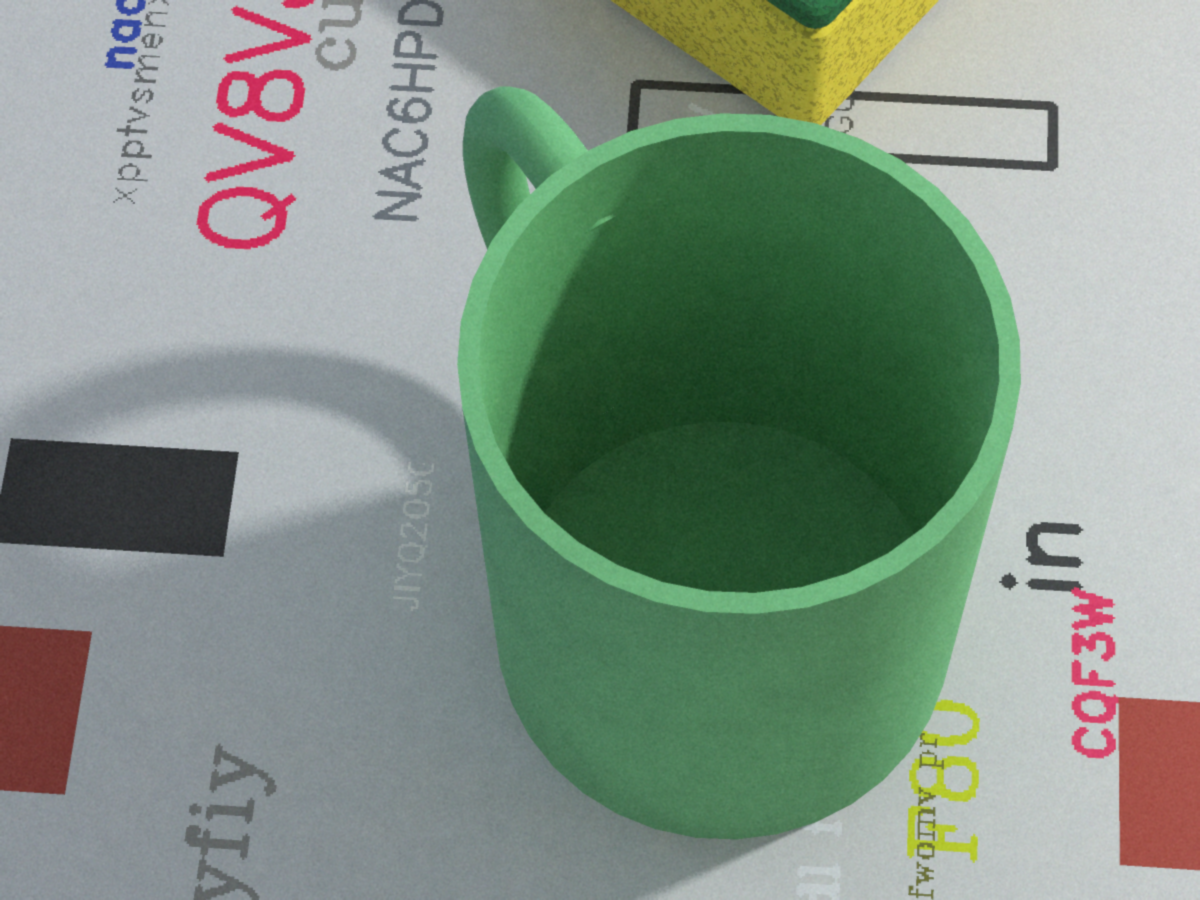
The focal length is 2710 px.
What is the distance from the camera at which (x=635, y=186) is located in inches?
15.92

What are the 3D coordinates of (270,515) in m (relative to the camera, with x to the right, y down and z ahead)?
(-0.059, 0.012, 0.481)

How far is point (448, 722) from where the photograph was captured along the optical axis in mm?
464

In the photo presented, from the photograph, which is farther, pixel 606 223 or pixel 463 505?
pixel 463 505

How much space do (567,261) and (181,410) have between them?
109 millimetres

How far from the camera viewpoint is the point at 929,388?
1.409 feet

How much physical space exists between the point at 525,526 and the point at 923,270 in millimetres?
78

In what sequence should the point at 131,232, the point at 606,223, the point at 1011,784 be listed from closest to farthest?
the point at 606,223, the point at 1011,784, the point at 131,232

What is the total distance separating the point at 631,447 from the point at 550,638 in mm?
85

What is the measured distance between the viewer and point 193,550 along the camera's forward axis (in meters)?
0.48

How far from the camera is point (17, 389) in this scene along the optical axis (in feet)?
1.62

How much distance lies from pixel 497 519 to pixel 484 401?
19 mm

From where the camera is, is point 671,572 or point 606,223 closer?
point 606,223

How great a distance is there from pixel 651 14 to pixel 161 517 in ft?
0.44

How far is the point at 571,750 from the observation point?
442 mm

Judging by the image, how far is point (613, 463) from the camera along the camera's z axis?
480mm

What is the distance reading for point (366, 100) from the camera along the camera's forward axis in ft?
1.70

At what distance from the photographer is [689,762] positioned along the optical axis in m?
0.42

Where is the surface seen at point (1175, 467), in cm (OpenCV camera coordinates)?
(10.2, 0.3, 48.2)

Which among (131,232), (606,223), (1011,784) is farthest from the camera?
(131,232)

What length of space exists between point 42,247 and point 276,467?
6.5 centimetres

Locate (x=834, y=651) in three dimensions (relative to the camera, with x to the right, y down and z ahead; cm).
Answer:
(3.3, 2.8, 38.2)
